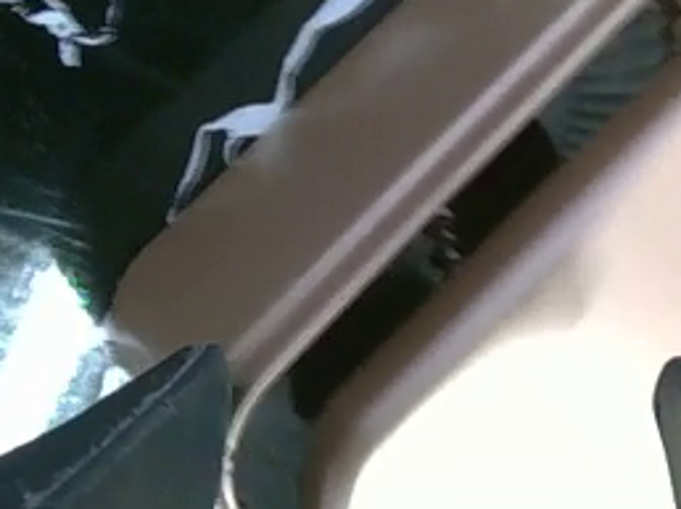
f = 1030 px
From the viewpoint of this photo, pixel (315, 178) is 7.0 in away.
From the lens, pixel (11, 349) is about 7.9 in away.
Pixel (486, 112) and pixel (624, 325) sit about 1.7 in from each other.
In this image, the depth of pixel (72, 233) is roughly 7.8 in.
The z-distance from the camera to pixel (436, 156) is 6.2 in.
